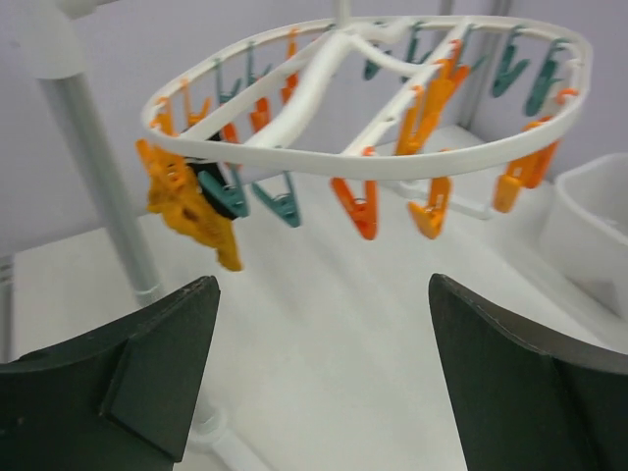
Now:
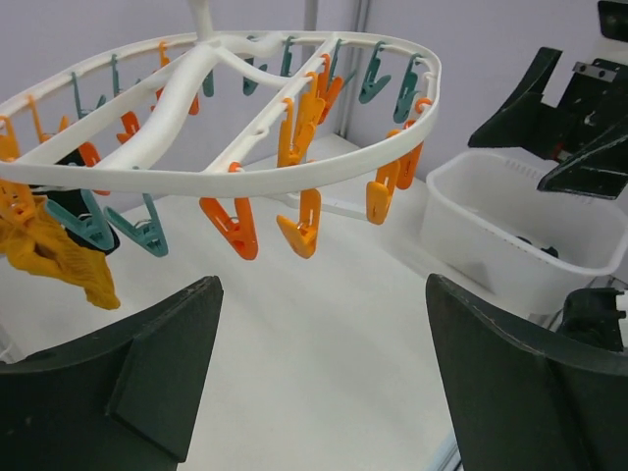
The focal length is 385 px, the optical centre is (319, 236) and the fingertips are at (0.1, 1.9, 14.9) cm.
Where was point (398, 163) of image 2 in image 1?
[533, 157]
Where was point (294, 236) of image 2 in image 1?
[422, 219]
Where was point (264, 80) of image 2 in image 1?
[395, 67]
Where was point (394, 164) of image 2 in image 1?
[528, 158]
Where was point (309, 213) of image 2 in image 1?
[437, 198]
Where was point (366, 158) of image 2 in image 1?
[497, 151]
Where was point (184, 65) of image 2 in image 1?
[321, 52]
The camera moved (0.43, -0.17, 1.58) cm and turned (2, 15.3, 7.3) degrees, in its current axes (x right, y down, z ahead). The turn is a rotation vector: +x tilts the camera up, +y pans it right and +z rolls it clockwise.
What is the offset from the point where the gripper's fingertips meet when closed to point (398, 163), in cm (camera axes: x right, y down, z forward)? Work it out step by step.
Match in image 1: (533, 157)
Lens distortion: small
Corrected for the turn = (533, 157) rotated by (-2, -15.3, -7.3) degrees = (403, 160)
Parallax in x = 403 − 398 = 5 px, too small to triangulate
Depth by eye ≈ 25.4 cm
Right of the camera = (x − centre x) × depth ÷ focal length = (398 − 319) × 25.4 ÷ 385 = 5.2 cm
Down from the camera = (y − centre y) × depth ÷ focal length = (163 − 236) × 25.4 ÷ 385 = -4.8 cm
Offset = (right, down, depth) − fingertips = (5.2, -4.8, 25.4) − (0.1, 1.9, 14.9) = (5.1, -6.7, 10.5) cm
Between the fingers? no
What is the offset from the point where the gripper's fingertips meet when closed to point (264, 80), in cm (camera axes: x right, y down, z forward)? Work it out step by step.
Match in image 1: (395, 67)
Lens distortion: small
Corrected for the turn = (395, 67) rotated by (-2, -15.3, -7.3) degrees = (270, 83)
Parallax in x = 270 − 264 = 6 px, too small to triangulate
Depth by eye ≈ 34.2 cm
Right of the camera = (x − centre x) × depth ÷ focal length = (264 − 319) × 34.2 ÷ 385 = -4.9 cm
Down from the camera = (y − centre y) × depth ÷ focal length = (80 − 236) × 34.2 ÷ 385 = -13.9 cm
Offset = (right, down, depth) − fingertips = (-4.9, -13.9, 34.2) − (0.1, 1.9, 14.9) = (-5.0, -15.8, 19.3) cm
Between the fingers? no
